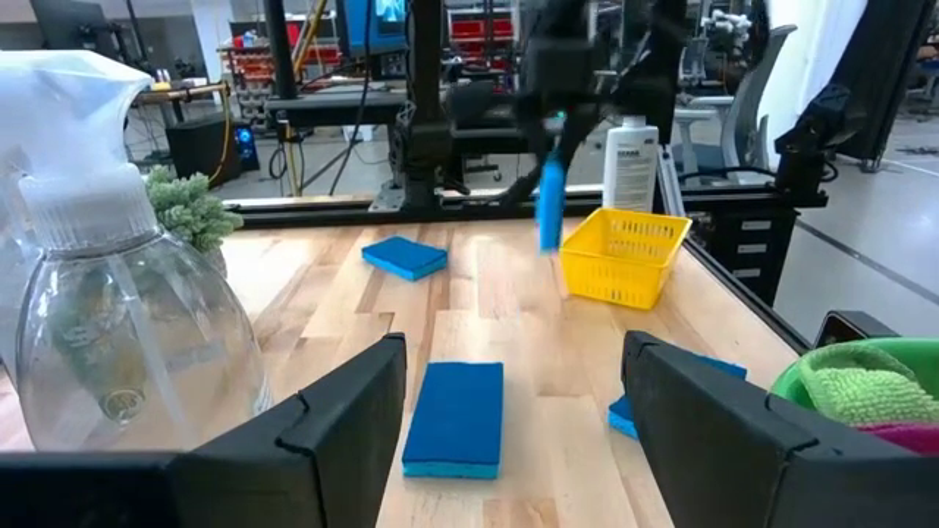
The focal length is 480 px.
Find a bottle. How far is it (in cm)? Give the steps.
Position in the image: (631, 162)
Opposite edges: (605, 160), (656, 165)
Size in pixels = sqrt((656 - 605)**2 + (165 - 160)**2) = 51 px
True size ~ 6.9 cm
Distance = focal length * true size / size in pixels = 480 * 6.9 / 51 = 64.9 cm
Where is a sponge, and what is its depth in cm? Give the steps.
Position in the image: (455, 434)
Opposite edges: (412, 418), (500, 422)
Size in pixels = sqrt((500 - 412)**2 + (422 - 418)**2) = 88 px
True size ~ 6.3 cm
Distance = focal length * true size / size in pixels = 480 * 6.3 / 88 = 34.4 cm
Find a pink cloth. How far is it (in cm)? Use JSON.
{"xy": [914, 437], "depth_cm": 13.6}
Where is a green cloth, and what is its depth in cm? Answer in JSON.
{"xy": [861, 386], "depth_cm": 14.9}
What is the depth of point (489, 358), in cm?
42.4
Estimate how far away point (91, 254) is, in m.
0.16
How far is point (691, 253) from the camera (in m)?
0.62
